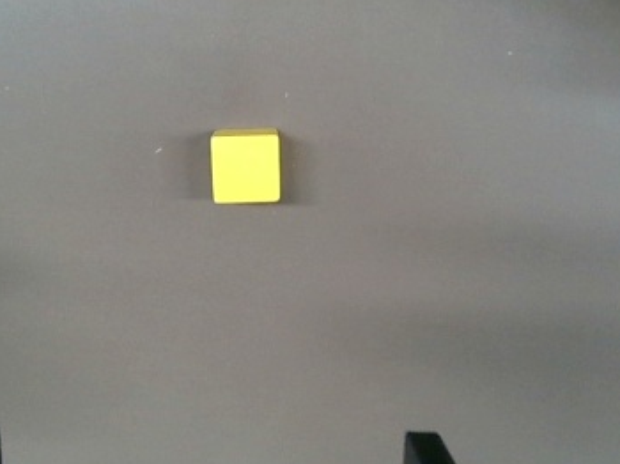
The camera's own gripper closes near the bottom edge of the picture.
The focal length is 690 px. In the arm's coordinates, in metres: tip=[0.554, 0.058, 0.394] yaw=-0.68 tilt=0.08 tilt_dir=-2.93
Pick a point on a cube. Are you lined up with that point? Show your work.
Cube: pixel (247, 167)
Spot straight below the gripper: (259, 194)
Offset right in the image ≈ -0.009 m
Offset up in the image ≈ 0.020 m
Image right, in the arm's axes = (cos(yaw), sin(yaw)) = (cos(-0.68), sin(-0.68)) = (0.778, -0.629)
Image up, in the arm's axes = (-sin(yaw), cos(yaw)) = (0.629, 0.778)
Move = offset right · image right + offset up · image up = -0.009 · (0.778, -0.629) + 0.020 · (0.629, 0.778) = (0.006, 0.021) m
Target = tip + move = (0.554, 0.058) + (0.006, 0.021) = (0.560, 0.079) m
Length of the move = √(0.006² + 0.021²) = 0.022 m
Lined up (within 0.02 m)? 0.022 ≥ 0.02, so no
